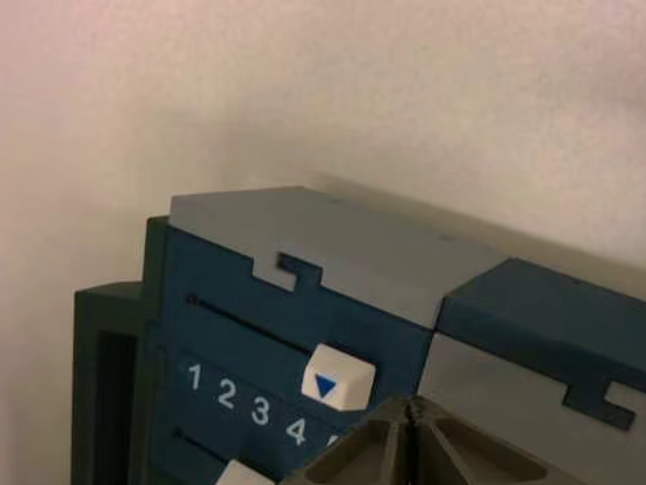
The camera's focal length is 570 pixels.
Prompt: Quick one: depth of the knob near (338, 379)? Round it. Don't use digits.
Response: Six inches.

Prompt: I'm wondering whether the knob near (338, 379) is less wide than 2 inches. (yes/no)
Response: Yes.

